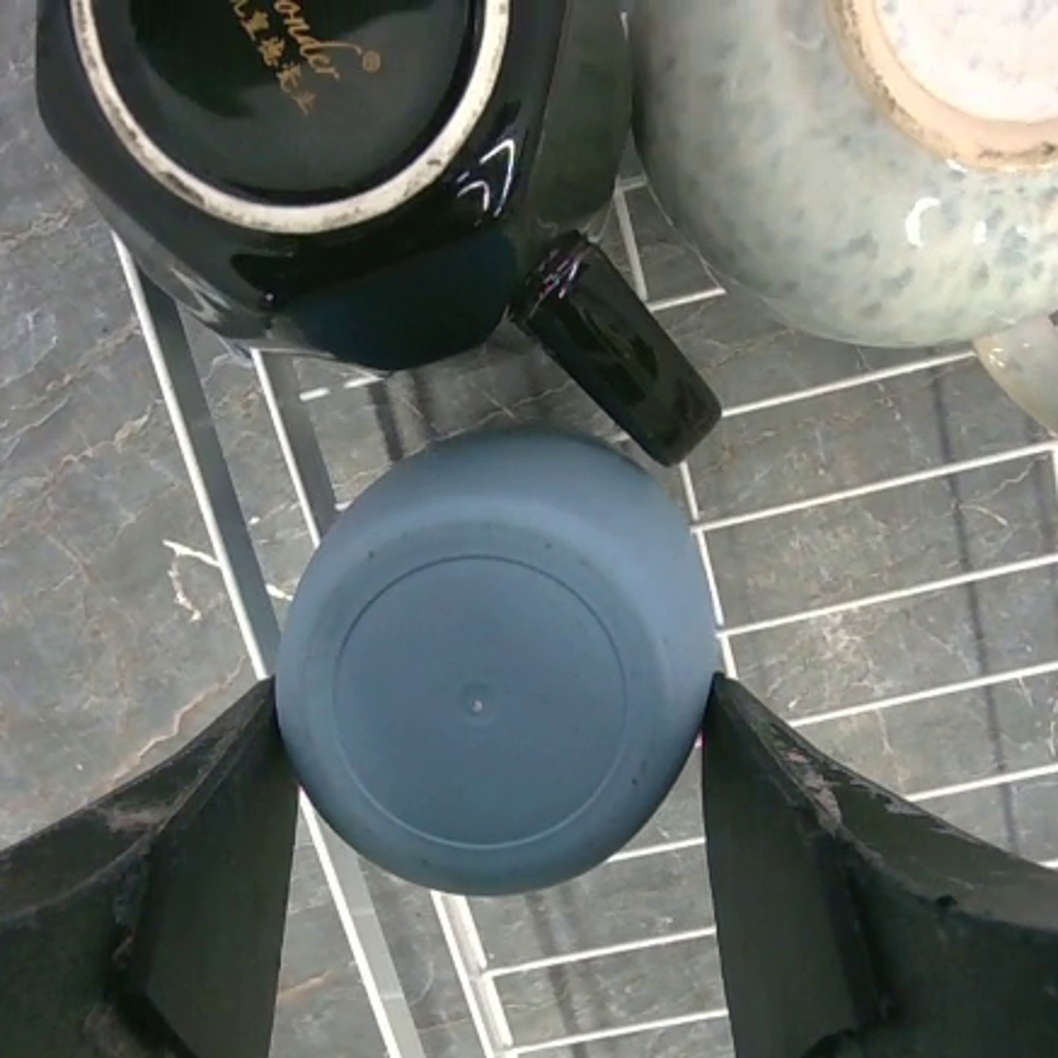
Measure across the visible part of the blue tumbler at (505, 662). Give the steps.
True size ~ 5.3 cm
Opposite edges: (308, 564), (687, 754)
Apparent size = sqrt((687 - 308)**2 + (754 - 564)**2) = 424 px
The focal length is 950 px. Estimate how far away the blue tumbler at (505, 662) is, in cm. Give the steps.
Depth = focal length * true size / apparent size = 950 * 5.3 / 424 = 11.9 cm
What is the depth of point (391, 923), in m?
0.302
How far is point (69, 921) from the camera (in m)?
0.068
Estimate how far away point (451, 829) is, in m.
0.120
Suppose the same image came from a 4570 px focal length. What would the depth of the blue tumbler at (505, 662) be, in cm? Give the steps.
Depth = focal length * true size / apparent size = 4570 * 5.3 / 424 = 57.1 cm
